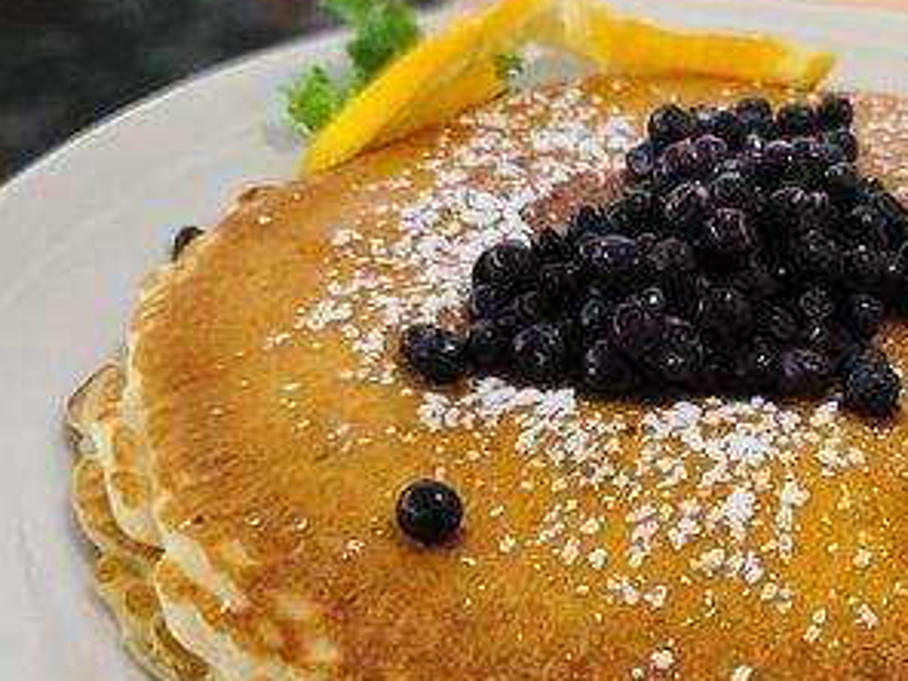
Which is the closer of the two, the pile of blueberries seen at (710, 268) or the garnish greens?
The nearer to the camera, of the pile of blueberries seen at (710, 268) and the garnish greens, is the pile of blueberries.
